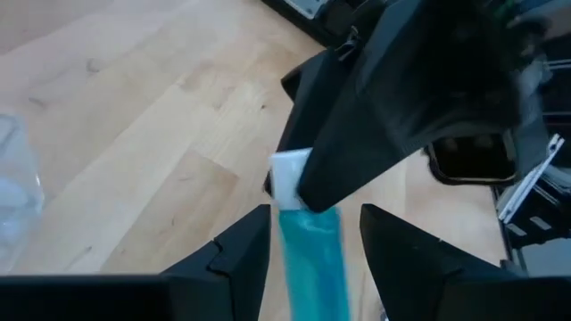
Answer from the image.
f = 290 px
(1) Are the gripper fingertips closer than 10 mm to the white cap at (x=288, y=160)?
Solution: Nope
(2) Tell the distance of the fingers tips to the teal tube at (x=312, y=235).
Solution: approx 1.8 cm
